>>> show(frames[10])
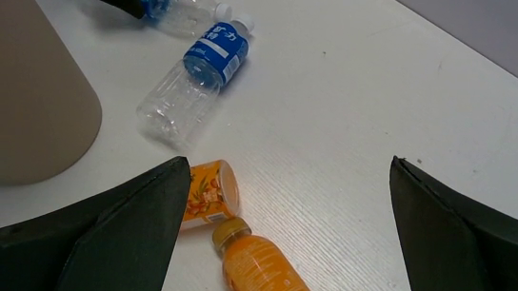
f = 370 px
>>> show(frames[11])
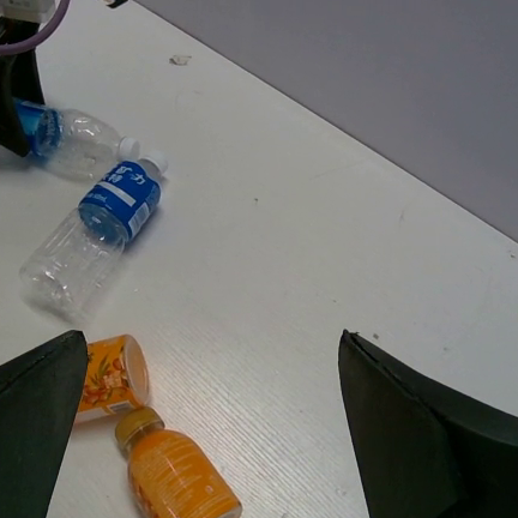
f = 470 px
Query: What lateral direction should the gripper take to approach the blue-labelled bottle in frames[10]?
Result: left
